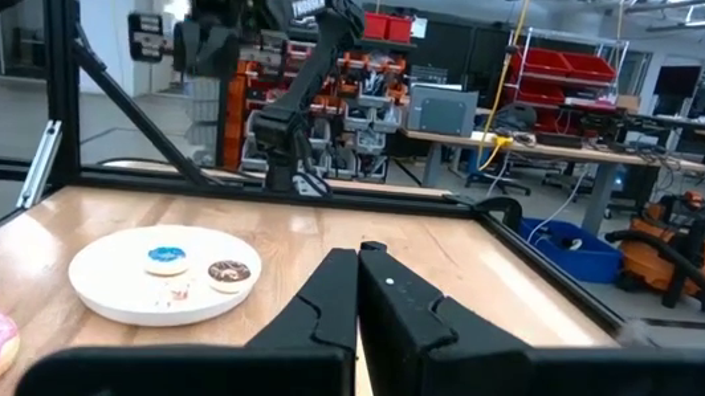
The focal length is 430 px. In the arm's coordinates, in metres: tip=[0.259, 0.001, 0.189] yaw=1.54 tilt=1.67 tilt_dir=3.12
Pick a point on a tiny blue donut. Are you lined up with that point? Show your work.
Tiny blue donut: pixel (162, 254)
Spot straight below the gripper: below the image
Error right in the image ≈ -0.164 m
Error up in the image ≈ 0.343 m
Image right, in the arm's axes = (cos(yaw), sin(yaw)) = (cos(1.54), sin(1.54)) = (0.031, 1.000)
Image up, in the arm's axes = (-sin(yaw), cos(yaw)) = (-1.000, 0.031)
Move = error right × image right + error up × image up = -0.164 × (0.031, 1.000) + 0.343 × (-1.000, 0.031) = (-0.348, -0.153) m
Target = tip + move = (0.259, 0.001) + (-0.348, -0.153) = (-0.089, -0.152) m
Length of the move = √((-0.348)² + (-0.153)²) = 0.380 m
Lined up (within 0.02 m)? 0.380 ≥ 0.02, so no
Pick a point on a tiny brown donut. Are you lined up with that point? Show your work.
Tiny brown donut: pixel (229, 273)
Spot straight below the gripper: below the image
Error right in the image ≈ -0.083 m
Error up in the image ≈ 0.323 m
Image right, in the arm's axes = (cos(yaw), sin(yaw)) = (cos(1.54), sin(1.54)) = (0.031, 1.000)
Image up, in the arm's axes = (-sin(yaw), cos(yaw)) = (-1.000, 0.031)
Move = error right × image right + error up × image up = -0.083 × (0.031, 1.000) + 0.323 × (-1.000, 0.031) = (-0.326, -0.073) m
Target = tip + move = (0.259, 0.001) + (-0.326, -0.073) = (-0.067, -0.072) m
Length of the move = √((-0.326)² + (-0.073)²) = 0.334 m
Lined up (within 0.02 m)? 0.334 ≥ 0.02, so no
